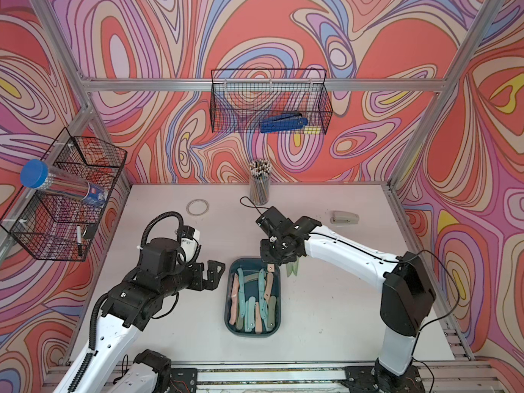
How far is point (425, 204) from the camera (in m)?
1.049
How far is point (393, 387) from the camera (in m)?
0.652
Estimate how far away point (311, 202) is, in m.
1.169
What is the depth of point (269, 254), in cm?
78.1
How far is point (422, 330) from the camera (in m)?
0.536
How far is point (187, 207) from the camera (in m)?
1.135
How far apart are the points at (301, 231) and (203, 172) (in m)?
0.713
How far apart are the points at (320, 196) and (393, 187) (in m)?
0.366
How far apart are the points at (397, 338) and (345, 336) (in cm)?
31.0
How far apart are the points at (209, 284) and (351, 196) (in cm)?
80.3
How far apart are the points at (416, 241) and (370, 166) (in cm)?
36.2
